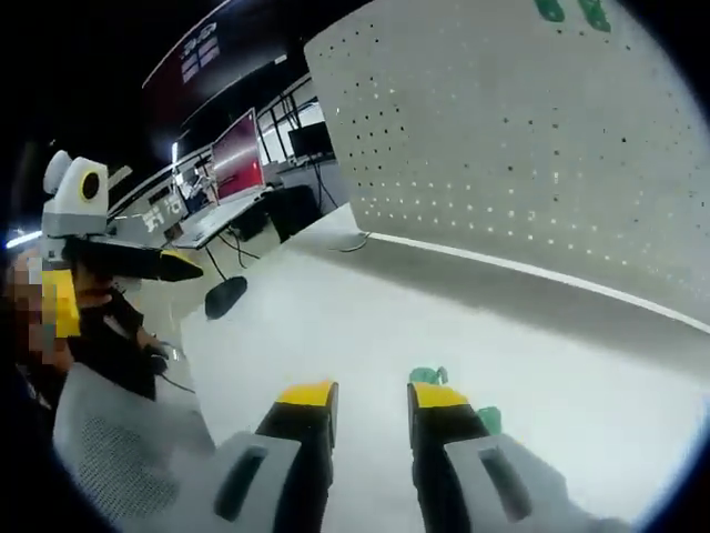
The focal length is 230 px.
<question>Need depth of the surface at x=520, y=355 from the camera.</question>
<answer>Roughly 6.6in from the viewpoint.</answer>
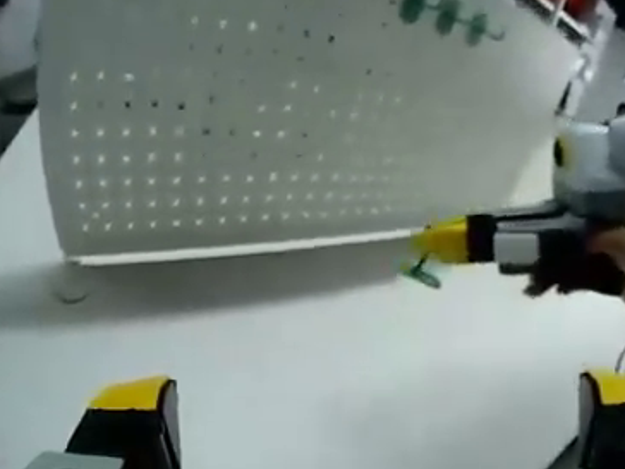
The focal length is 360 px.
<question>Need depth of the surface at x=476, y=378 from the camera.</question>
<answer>Roughly 13.6in from the viewpoint.</answer>
